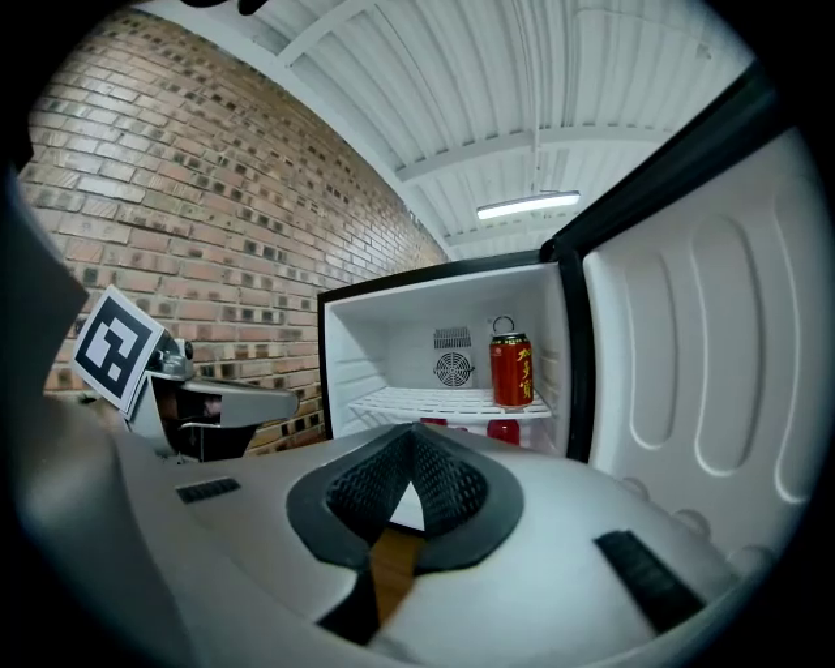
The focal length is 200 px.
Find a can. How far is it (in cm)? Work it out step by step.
Pixel: (509, 369)
Endpoints: (491, 371), (532, 368)
Span in pixels = sqrt((532 - 491)**2 + (371 - 368)**2) = 41 px
True span ~ 6.1 cm
Distance = focal length * true span / span in pixels = 200 * 6.1 / 41 = 29.8 cm
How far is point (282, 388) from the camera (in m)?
0.62
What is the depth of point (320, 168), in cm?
76.2
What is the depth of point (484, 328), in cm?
43.3
